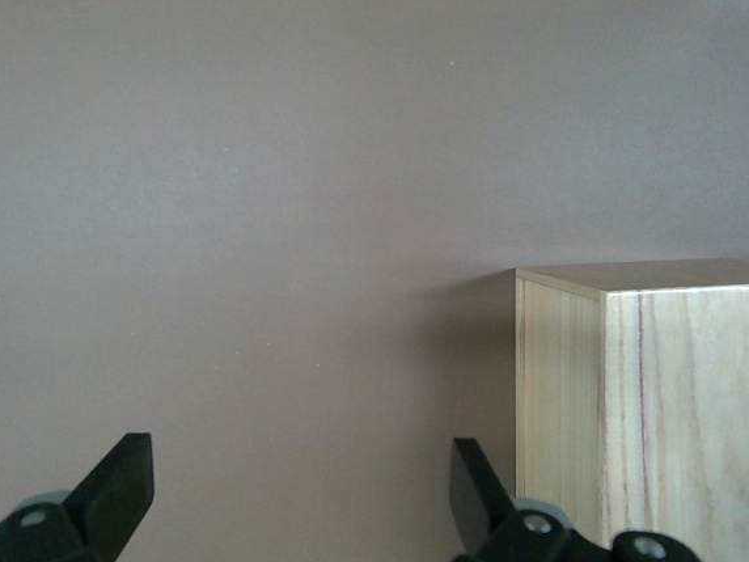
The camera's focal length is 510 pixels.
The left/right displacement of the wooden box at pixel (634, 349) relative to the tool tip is 0.26 meters right.
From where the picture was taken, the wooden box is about 0.42 meters away.
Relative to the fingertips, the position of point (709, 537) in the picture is lower.
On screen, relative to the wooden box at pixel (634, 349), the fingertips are lower.
